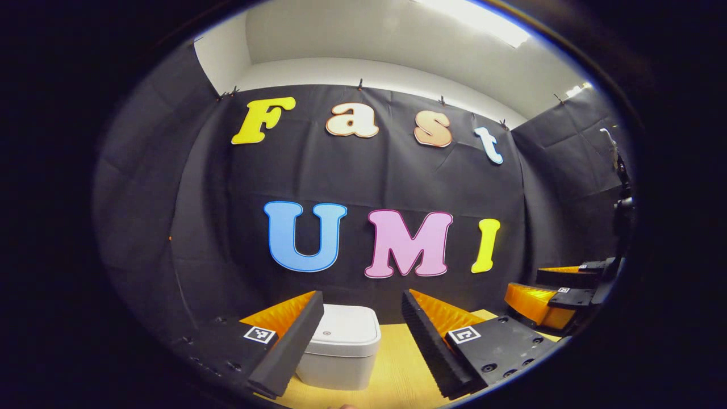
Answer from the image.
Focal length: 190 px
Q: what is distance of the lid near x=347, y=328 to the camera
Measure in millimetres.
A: 305
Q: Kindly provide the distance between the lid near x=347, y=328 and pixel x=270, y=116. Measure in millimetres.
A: 984
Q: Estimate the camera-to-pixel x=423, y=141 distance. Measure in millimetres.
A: 761
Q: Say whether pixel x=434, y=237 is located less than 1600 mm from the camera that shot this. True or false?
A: true
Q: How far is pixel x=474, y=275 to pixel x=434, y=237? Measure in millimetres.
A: 351
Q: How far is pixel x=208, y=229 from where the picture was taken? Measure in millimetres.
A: 577
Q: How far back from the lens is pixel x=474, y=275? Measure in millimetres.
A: 723
